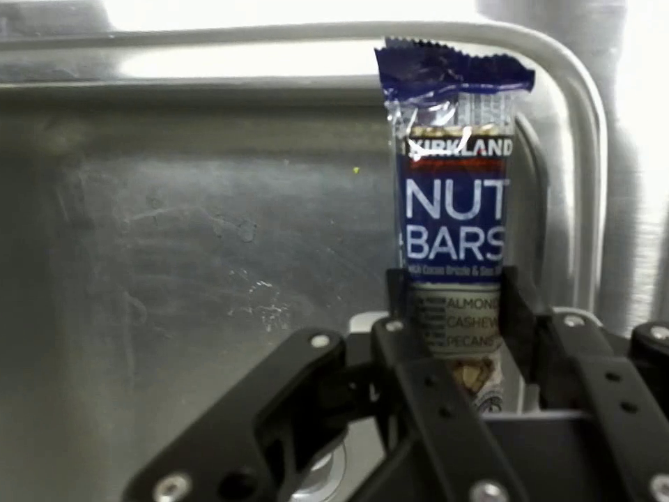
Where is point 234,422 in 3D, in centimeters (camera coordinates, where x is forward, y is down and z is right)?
(9.5, 3.1, -1.8)

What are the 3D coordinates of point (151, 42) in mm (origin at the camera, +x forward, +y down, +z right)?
(233, -94, -82)

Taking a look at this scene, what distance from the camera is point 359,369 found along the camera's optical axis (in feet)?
0.403

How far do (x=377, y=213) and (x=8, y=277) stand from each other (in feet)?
0.895

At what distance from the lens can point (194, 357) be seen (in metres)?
0.431

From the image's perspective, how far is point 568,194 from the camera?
0.197m

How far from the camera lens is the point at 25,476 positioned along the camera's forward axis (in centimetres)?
43.6

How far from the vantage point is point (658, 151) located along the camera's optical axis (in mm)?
180

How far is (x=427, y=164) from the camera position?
0.484ft

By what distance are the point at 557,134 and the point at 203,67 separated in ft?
0.510

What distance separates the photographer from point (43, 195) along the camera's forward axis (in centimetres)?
40.1

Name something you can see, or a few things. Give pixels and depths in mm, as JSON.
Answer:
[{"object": "chocolate bar", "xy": [454, 209], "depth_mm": 150}]

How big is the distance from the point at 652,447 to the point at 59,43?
27.7 cm

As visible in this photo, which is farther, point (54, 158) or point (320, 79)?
point (54, 158)

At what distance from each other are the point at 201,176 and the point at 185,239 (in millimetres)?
53

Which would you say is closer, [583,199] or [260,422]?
[260,422]

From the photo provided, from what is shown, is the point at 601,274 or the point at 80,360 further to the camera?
the point at 80,360

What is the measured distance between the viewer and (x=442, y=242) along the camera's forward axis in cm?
15.3
